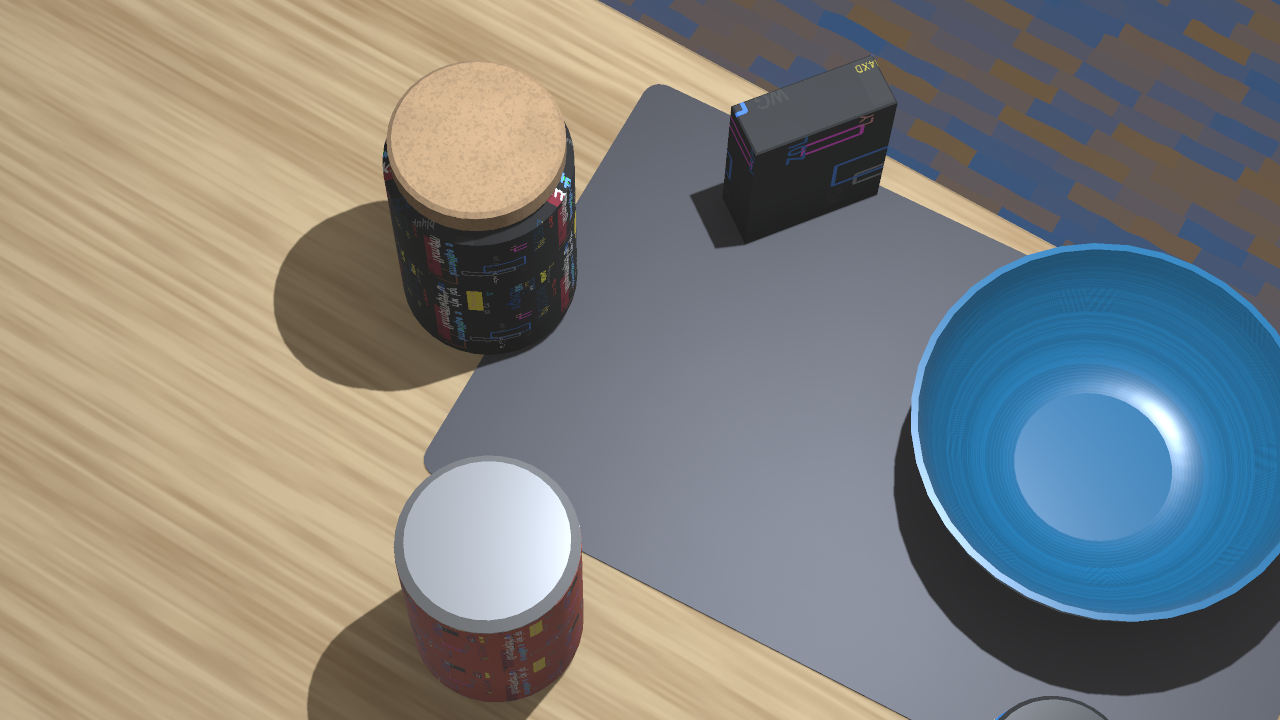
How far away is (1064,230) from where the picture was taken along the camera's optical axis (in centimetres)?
209.4

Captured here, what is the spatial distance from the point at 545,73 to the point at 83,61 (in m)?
0.220

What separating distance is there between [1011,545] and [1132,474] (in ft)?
0.223

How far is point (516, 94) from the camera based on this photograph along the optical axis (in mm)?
1018

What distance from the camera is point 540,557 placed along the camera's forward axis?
0.972m

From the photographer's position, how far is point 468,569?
970 mm

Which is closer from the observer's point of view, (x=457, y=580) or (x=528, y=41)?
(x=457, y=580)

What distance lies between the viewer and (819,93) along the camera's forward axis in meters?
1.078

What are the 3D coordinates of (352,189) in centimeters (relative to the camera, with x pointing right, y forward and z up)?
(-13.4, 115.7, 8.0)

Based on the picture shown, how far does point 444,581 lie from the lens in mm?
968

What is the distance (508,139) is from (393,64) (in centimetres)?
19.2

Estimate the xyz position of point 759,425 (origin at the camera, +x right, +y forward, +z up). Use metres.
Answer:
(0.054, 1.113, -0.029)

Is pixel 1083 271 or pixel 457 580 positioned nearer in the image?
pixel 457 580

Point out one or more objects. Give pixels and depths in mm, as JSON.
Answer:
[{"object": "jar", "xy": [482, 206], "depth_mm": 998}, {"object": "can", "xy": [492, 577], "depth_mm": 969}]

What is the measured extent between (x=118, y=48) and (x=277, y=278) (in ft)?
0.480

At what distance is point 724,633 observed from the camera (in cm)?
107.5

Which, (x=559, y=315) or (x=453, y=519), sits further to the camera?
(x=559, y=315)

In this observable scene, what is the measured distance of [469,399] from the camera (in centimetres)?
111.6
